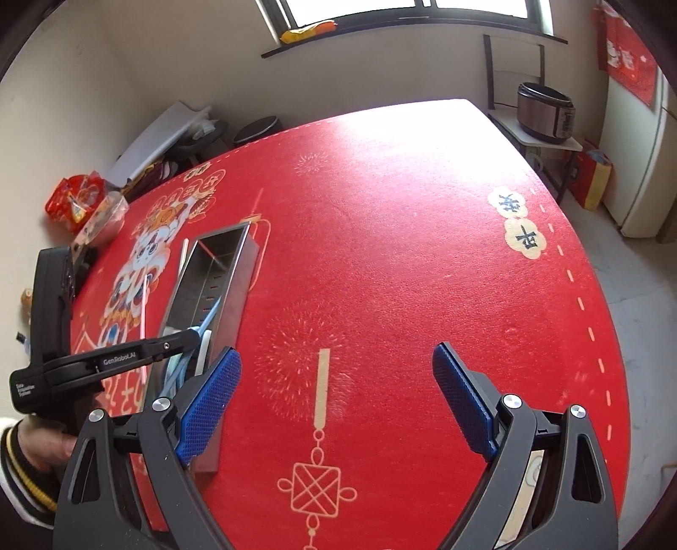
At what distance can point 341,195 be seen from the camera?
336mm

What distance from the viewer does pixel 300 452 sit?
178 millimetres

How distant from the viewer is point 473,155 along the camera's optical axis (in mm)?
311

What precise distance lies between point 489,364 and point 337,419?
129 mm

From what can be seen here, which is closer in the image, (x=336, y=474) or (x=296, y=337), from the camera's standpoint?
(x=336, y=474)

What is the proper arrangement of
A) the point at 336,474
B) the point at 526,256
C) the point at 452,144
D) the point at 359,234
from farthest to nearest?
the point at 452,144
the point at 359,234
the point at 526,256
the point at 336,474

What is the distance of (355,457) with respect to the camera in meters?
0.166

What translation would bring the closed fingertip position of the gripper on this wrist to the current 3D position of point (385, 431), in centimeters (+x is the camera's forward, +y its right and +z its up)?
(4.2, 3.8, -7.7)

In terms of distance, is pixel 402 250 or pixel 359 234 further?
pixel 359 234

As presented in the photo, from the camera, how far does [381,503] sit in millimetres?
138

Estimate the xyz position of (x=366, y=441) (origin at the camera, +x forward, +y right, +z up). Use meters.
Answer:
(0.171, 0.025, -0.121)

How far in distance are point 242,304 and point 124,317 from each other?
0.286 metres

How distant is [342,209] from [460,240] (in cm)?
14.9

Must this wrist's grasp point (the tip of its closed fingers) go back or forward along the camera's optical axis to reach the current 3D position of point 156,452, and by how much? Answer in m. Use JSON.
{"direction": "back", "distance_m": 0.082}

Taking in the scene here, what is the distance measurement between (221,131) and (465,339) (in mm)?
1277

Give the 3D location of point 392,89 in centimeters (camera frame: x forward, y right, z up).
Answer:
(96.6, 27.4, 89.8)

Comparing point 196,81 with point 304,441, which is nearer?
point 304,441

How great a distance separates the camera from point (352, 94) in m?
1.008

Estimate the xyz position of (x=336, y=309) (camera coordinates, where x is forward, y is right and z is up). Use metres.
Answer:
(0.244, 0.003, -0.027)

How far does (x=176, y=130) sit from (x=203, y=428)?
4.500 ft

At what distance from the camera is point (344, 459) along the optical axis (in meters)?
0.167

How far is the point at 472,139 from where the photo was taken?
332 mm

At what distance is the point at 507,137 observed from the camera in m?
0.893

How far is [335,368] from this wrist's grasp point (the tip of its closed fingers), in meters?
0.091

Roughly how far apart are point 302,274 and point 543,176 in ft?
5.125

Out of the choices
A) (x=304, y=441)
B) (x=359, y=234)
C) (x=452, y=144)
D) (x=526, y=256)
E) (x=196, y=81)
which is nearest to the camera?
(x=304, y=441)

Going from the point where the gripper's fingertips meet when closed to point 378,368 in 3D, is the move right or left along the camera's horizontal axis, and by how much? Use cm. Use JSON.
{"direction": "right", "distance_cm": 3.5}
